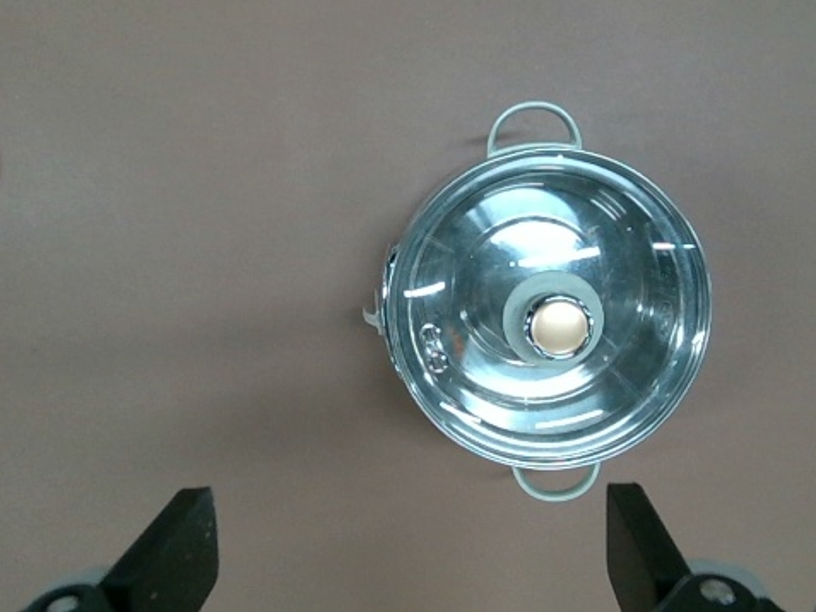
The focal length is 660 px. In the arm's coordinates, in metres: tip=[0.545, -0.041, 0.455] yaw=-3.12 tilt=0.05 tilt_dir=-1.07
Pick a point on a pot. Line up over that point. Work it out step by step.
Pot: pixel (541, 317)
Where the gripper would land: (449, 291)
Gap right in the picture ≈ 0.064 m
Gap up in the picture ≈ -0.002 m
Picture right, in the arm's axes = (cos(yaw), sin(yaw)) = (cos(-3.12), sin(-3.12)) = (-1.000, -0.022)
Picture up, in the arm's axes = (-sin(yaw), cos(yaw)) = (0.022, -1.000)
Move = gap right * picture right + gap up * picture up = 0.064 * (-1.000, -0.022) + (-0.002) * (0.022, -1.000) = (-0.064, 0.001) m
New position = tip + move = (0.545, -0.041) + (-0.064, 0.001) = (0.481, -0.040) m
Length of the move = sqrt((-0.064)^2 + 0.001^2) = 0.064 m
Already lined up (within 0.02 m)? 0.064 >= 0.02, so no
